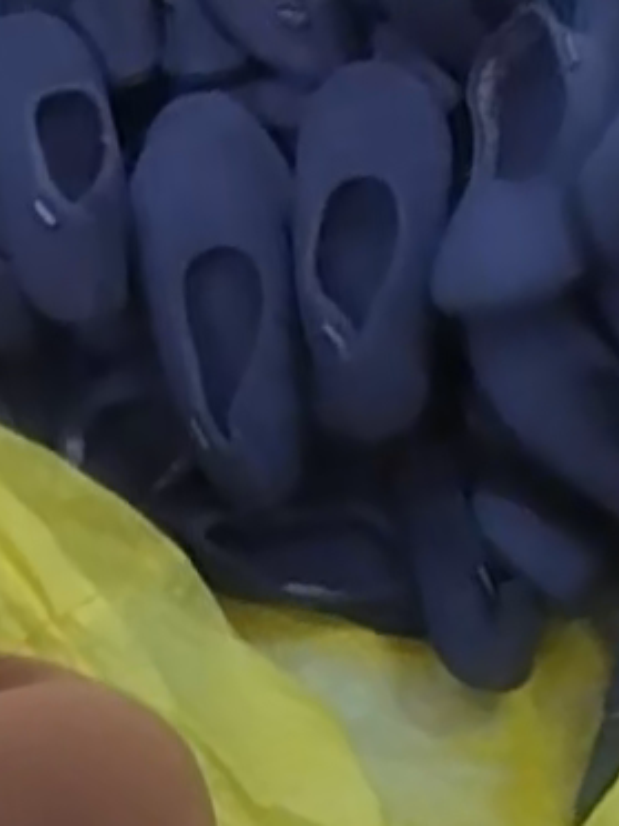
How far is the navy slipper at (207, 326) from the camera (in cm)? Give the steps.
Opposite edges: (220, 91), (233, 501)
Physical size parallel to the image plane ≈ 28.3 cm
Size in pixels = sqrt((233 - 220)^2 + (501 - 91)^2) = 410 px
Focal length ≈ 1350 px
Depth = focal length * physical size / size in pixels = 1350 * 28.3 / 410 = 93.2 cm
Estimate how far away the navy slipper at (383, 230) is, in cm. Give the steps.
Opposite edges: (371, 61), (371, 443)
Physical size parallel to the image plane ≈ 25.7 cm
Size in pixels = 443 - 61 = 382 px
Depth = focal length * physical size / size in pixels = 1350 * 25.7 / 382 = 90.8 cm
